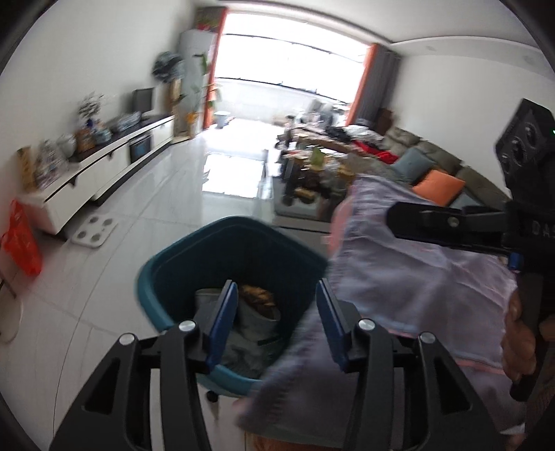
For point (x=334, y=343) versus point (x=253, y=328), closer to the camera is point (x=334, y=343).
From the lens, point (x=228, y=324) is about 9 centimeters away.
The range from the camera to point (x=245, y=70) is 365 centimeters.
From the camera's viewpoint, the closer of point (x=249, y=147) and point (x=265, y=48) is point (x=249, y=147).
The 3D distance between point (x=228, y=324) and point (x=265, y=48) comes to 512 centimeters.
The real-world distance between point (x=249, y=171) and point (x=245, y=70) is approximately 328 centimeters.
